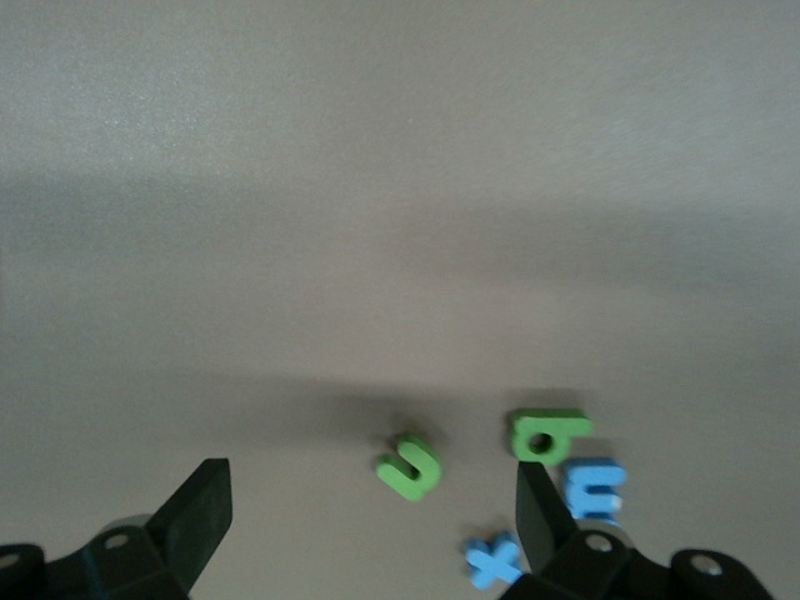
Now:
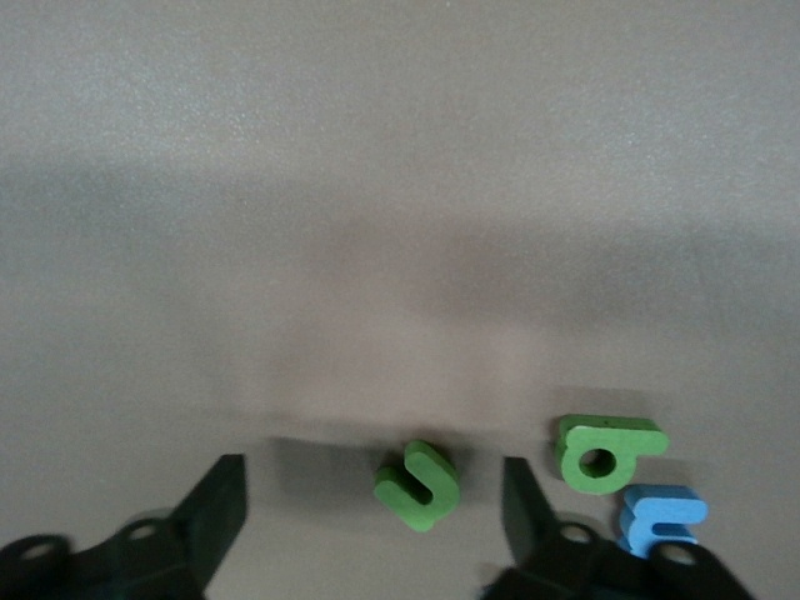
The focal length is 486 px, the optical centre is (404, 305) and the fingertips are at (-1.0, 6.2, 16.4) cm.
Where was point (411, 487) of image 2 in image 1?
[404, 468]
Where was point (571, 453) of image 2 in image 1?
[521, 437]
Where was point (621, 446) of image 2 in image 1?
[558, 431]
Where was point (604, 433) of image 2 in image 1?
[544, 421]
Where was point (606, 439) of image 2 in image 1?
[546, 426]
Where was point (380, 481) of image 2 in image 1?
[379, 464]
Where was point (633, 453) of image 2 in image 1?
[567, 435]
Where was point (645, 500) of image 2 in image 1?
[579, 469]
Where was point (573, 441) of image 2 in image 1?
[522, 429]
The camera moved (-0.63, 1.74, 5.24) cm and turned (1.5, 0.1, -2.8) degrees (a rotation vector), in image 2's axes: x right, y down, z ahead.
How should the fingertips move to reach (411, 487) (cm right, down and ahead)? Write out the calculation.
Match in image 1: (404, 468)
Lens distortion: small
With the camera's turn undone = (404, 468) rotated by (-1.5, -0.1, 2.8) degrees = (395, 482)
Shift in x = 395 - 411 = -16 px
Pixels from centre = 395 - 404 = -9 px
Depth = (focal length * move right - pixels from centre * move ahead) / shift = (486 * (-0.63) - (-9) * 5.24) / (-16) = (-306.18 - (-47.16)) / (-16) = -259.02 / (-16) = 16.2 cm
Right of the camera = (x - centre x) * depth / focal length = (411 - 404) * 16.2 / 486 = 0.2 cm
Down from the camera = (y - centre y) * depth / focal length = (487 - 305) * 16.2 / 486 = 6.1 cm
From the fingertips = (right, down, depth) - fingertips = (0.2, 6.1, 16.2) - (-1.0, 6.2, 16.4) = (1.2, -0.1, -0.2) cm
Would closing now pinch that exact spot? yes
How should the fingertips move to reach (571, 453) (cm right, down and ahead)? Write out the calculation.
Match in image 1: (521, 437)
Lens distortion: small
With the camera's turn undone = (521, 437) rotated by (-1.5, -0.1, 2.8) degrees = (514, 456)
Shift in x = 514 - 571 = -57 px
Pixels from centre = 514 - 404 = 110 px
Depth = (focal length * move right - pixels from centre * move ahead) / shift = (486 * (-0.63) - 110 * 5.24) / (-57) = (-306.18 - 576.4) / (-57) = -882.58 / (-57) = 15.5 cm
Right of the camera = (x - centre x) * depth / focal length = (571 - 404) * 15.5 / 486 = 5.3 cm
Down from the camera = (y - centre y) * depth / focal length = (453 - 305) * 15.5 / 486 = 4.7 cm
From the fingertips = (right, down, depth) - fingertips = (5.3, 4.7, 15.5) - (-1.0, 6.2, 16.4) = (6.3, -1.5, -0.9) cm
Would closing now pinch that exact spot? no
